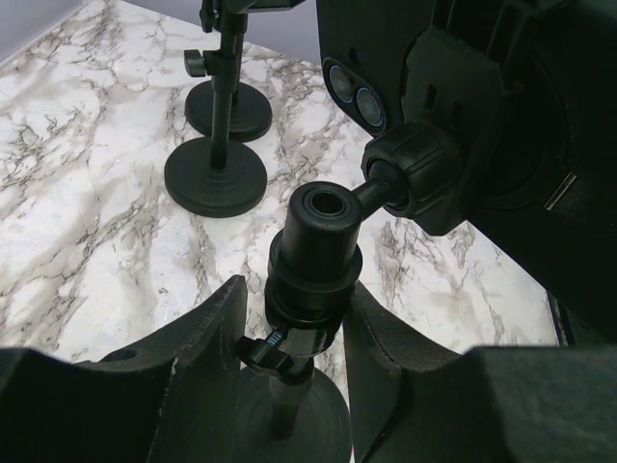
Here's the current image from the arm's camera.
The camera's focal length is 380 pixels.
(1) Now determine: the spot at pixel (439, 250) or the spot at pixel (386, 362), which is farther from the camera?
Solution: the spot at pixel (439, 250)
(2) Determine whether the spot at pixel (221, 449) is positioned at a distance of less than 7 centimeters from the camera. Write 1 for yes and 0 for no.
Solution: 0
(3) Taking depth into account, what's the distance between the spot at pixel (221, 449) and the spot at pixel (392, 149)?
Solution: 9.2 centimeters
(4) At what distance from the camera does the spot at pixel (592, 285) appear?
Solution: 10.2 centimeters
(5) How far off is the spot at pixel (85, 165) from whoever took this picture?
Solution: 39.8 centimeters
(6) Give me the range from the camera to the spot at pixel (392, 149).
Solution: 10.7 centimeters
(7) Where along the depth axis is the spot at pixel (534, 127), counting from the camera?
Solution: 9.6 centimeters
